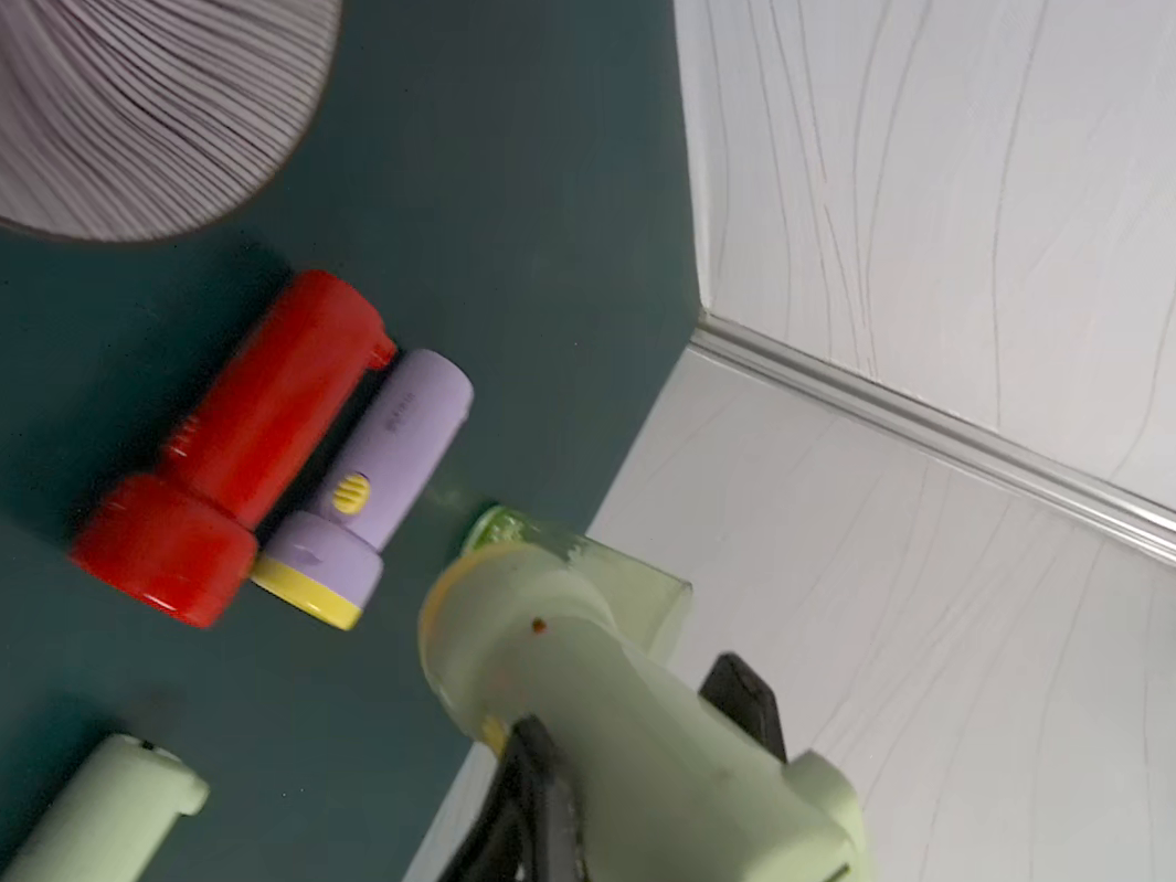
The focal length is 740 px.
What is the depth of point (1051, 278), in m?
0.511
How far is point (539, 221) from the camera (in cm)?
40.7
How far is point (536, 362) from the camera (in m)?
0.469
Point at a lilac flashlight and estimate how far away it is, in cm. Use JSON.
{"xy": [317, 567], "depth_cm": 30.0}
